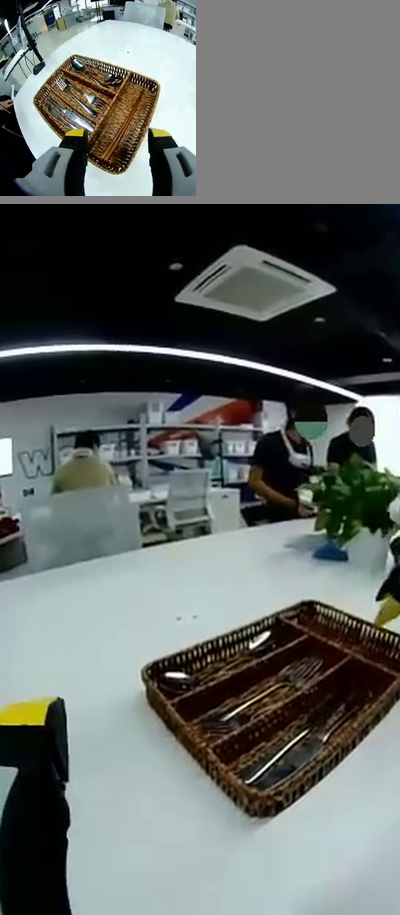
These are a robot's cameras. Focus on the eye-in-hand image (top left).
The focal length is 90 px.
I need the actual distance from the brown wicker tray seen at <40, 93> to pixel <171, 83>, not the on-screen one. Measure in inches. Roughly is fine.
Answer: 20 in
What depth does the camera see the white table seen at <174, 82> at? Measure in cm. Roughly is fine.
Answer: 24 cm
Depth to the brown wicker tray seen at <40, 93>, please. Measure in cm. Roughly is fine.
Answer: 29 cm
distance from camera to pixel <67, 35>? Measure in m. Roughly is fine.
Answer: 2.89 m
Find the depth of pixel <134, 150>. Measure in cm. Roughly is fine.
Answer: 15 cm
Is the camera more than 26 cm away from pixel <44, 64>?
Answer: yep
